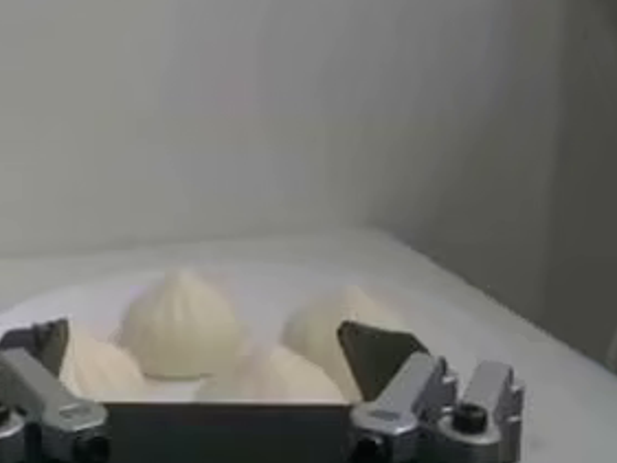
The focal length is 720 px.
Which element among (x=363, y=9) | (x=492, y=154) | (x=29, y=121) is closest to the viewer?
(x=29, y=121)

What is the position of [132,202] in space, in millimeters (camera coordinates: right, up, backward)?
(-170, 27, -680)

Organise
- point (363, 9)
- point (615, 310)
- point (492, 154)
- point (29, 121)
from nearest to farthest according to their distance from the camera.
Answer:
1. point (29, 121)
2. point (363, 9)
3. point (492, 154)
4. point (615, 310)

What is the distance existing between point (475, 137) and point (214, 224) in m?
0.29

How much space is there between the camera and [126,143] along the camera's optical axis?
0.66 meters

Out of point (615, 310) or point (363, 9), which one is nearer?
point (363, 9)

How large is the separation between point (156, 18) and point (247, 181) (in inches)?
7.16

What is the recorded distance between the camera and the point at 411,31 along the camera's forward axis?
739 millimetres

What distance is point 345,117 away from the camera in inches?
29.13

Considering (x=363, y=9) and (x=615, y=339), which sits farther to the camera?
(x=615, y=339)

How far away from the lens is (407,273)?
662 mm

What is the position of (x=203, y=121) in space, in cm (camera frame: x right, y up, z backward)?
(-10.3, 10.6, -68.6)

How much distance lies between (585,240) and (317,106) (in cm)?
35.9

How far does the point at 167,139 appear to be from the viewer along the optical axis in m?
0.68

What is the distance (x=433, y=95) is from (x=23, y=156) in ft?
1.38

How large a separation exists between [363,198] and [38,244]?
33.5 cm

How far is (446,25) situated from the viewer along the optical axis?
2.463 feet

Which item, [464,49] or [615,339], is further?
[615,339]

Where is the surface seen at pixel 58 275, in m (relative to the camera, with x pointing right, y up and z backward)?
(-0.225, -0.041, -0.626)

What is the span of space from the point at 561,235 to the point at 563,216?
0.02 meters

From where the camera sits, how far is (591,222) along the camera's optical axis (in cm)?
87.6

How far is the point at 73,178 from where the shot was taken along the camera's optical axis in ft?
2.15

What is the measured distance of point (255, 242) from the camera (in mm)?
736
